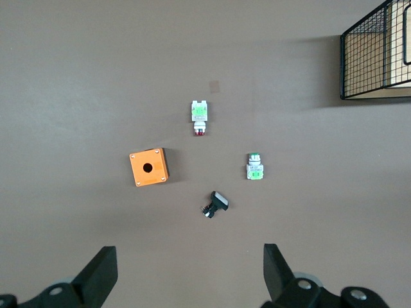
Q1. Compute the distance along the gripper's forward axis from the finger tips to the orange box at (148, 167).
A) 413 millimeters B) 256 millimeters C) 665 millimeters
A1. A

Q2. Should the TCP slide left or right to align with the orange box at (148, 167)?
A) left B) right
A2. A

